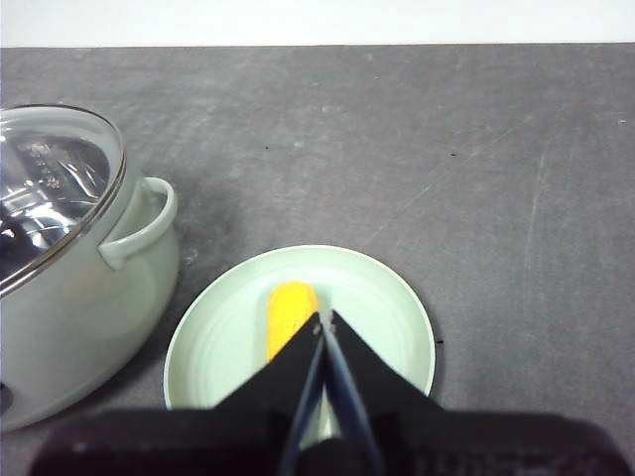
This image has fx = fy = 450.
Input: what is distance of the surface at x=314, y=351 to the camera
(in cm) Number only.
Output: 10.2
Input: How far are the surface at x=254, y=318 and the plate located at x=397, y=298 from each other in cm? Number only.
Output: 12.1
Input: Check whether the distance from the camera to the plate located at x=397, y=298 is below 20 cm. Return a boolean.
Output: False
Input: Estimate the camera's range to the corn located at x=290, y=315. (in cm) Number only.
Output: 33.5
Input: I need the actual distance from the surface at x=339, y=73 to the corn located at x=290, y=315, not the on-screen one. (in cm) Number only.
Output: 45.5
